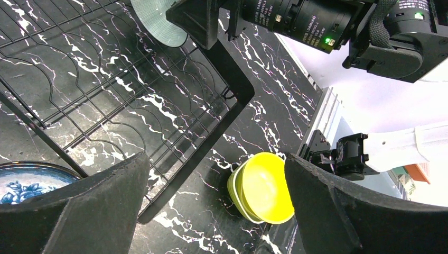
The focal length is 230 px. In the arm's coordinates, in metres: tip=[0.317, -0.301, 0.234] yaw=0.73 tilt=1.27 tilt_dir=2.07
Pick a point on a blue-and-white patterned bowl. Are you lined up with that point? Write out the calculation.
Blue-and-white patterned bowl: at (30, 178)
Spot straight below the gripper: (127, 181)
Offset right in the image ~ -0.102 m
Offset up in the image ~ -0.009 m
Image right, in the arm's axes = (cos(yaw), sin(yaw)) = (cos(0.73), sin(0.73)) = (0.745, 0.667)
Image up, in the arm's axes = (-sin(yaw), cos(yaw)) = (-0.667, 0.745)
Move = offset right * image right + offset up * image up = -0.102 * (0.745, 0.667) + (-0.009) * (-0.667, 0.745) = (-0.070, -0.075) m
Goal = tip + move = (0.317, -0.301) + (-0.070, -0.075) = (0.247, -0.376) m
Distance to move = sqrt((-0.070)**2 + (-0.075)**2) = 0.103 m
Lined up (within 0.02 m)? 0.103 >= 0.02, so no
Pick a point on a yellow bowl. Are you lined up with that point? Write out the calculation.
Yellow bowl: at (266, 198)
Spot straight below the gripper: (127, 181)
Offset right in the image ~ 0.229 m
Offset up in the image ~ -0.020 m
Image right, in the arm's axes = (cos(yaw), sin(yaw)) = (cos(0.73), sin(0.73)) = (0.745, 0.667)
Image up, in the arm's axes = (-sin(yaw), cos(yaw)) = (-0.667, 0.745)
Move = offset right * image right + offset up * image up = 0.229 * (0.745, 0.667) + (-0.020) * (-0.667, 0.745) = (0.184, 0.138) m
Goal = tip + move = (0.317, -0.301) + (0.184, 0.138) = (0.501, -0.163) m
Distance to move = sqrt(0.184**2 + 0.138**2) = 0.230 m
Lined up (within 0.02 m)? 0.230 >= 0.02, so no
